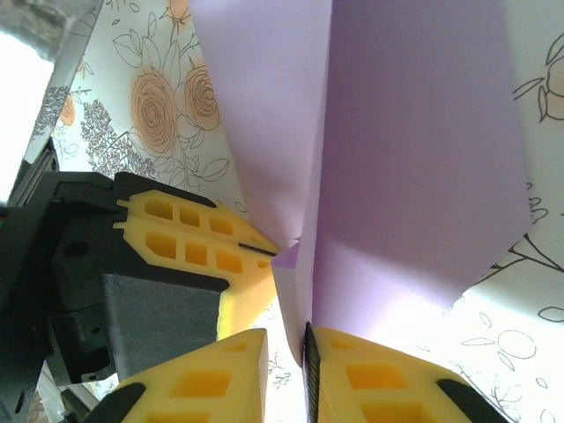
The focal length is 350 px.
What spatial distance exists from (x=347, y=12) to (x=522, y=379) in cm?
11.6

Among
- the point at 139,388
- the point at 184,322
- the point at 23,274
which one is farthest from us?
the point at 184,322

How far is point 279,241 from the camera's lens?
0.460 ft

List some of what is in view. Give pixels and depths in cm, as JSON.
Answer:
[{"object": "paper", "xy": [414, 159], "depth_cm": 9.8}]

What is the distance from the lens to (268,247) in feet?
0.45

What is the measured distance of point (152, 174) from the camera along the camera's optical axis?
0.613ft

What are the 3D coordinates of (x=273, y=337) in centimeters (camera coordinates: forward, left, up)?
(16.1, 0.5, -5.9)

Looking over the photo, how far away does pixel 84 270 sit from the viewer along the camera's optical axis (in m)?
0.09

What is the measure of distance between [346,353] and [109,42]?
0.621 feet

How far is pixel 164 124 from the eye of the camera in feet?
0.55

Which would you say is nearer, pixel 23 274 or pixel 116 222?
pixel 23 274

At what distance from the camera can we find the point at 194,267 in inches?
4.19

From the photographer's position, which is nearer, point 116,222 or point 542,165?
point 542,165

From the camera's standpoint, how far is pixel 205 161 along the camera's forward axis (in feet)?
0.51

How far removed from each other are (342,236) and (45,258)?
0.296 feet

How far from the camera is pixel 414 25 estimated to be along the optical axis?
89 mm

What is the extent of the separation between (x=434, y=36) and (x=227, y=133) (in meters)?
0.08

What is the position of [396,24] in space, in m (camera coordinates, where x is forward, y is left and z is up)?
(0.091, -0.030, 0.050)
